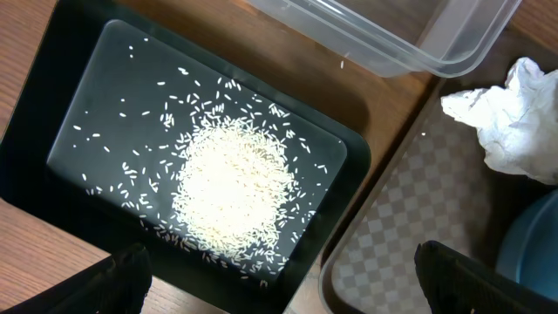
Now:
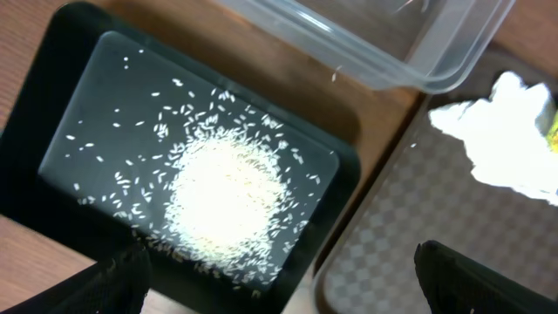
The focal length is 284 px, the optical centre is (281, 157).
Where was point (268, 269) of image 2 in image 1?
[275, 259]
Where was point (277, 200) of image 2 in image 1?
[285, 189]
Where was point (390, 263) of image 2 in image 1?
[399, 254]
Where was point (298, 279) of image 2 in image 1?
[306, 268]
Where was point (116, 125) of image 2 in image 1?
[122, 115]
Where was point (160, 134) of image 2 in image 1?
[167, 124]
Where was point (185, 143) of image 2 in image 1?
[191, 133]
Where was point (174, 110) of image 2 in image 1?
[180, 99]
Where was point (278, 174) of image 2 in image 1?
[285, 164]
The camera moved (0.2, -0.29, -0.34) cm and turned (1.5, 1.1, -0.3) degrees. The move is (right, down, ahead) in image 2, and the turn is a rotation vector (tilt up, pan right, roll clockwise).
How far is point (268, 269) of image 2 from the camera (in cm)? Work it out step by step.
Same point in image 1: (275, 259)
Lens distortion: small
With the camera's turn undone = (275, 259) rotated by (-1.5, -1.1, 0.3) degrees = (269, 267)
Parallax in y = 267 - 269 = -2 px, too small to triangulate
Estimated depth ≈ 27.7 cm
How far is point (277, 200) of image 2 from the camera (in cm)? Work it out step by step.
Same point in image 1: (285, 189)
Lens distortion: small
With the camera's turn undone = (285, 189) rotated by (-1.5, -1.1, 0.3) degrees = (279, 197)
Parallax in y = 197 - 200 = -3 px, too small to triangulate
Estimated depth ≈ 26.7 cm
